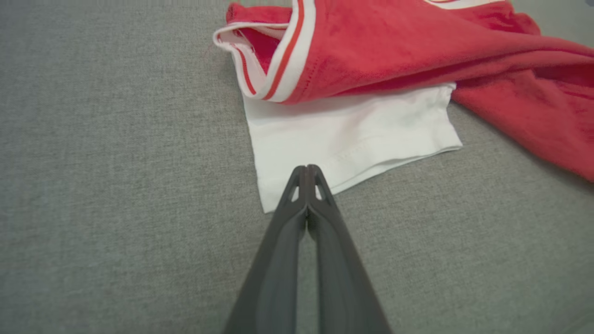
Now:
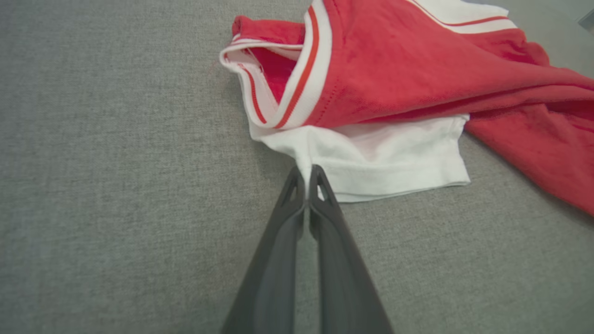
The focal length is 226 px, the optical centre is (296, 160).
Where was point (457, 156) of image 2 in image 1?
[447, 124]
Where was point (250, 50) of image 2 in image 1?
[241, 32]
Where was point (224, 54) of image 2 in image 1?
[217, 35]
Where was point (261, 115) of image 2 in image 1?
[252, 88]
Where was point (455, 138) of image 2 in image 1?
[443, 107]
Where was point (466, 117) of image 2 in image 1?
[452, 85]
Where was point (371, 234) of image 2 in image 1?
[360, 196]
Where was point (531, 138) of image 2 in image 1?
[519, 104]
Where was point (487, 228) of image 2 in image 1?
[477, 192]
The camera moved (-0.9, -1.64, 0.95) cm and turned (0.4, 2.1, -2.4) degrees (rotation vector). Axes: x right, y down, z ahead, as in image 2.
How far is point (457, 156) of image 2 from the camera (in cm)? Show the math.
Match in image 1: (447, 124)
Lens distortion: small
With the camera's turn undone = (447, 124) rotated by (-0.4, -2.1, 2.4) degrees = (436, 132)
Parallax in y = 132 − 156 = -24 px
Pixels from centre = 132 − 160 = -28 px
Depth = (focal length × move down − pixels from centre × move ahead) ÷ parallax = (226 × (-1.64) − (-28) × 0.95) ÷ (-24) = (-370.64 − (-26.6)) ÷ (-24) = -344.04 ÷ (-24) = 14.3 cm
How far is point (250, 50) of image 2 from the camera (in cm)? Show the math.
Match in image 1: (241, 32)
Lens distortion: small
With the camera's turn undone = (241, 32) rotated by (-0.4, -2.1, 2.4) degrees = (238, 31)
Parallax in y = 31 − 50 = -19 px
Pixels from centre = 31 − 160 = -129 px
Depth = (focal length × move down − pixels from centre × move ahead) ÷ parallax = (226 × (-1.64) − (-129) × 0.95) ÷ (-19) = (-370.64 − (-122.55)) ÷ (-19) = -248.09 ÷ (-19) = 13.1 cm
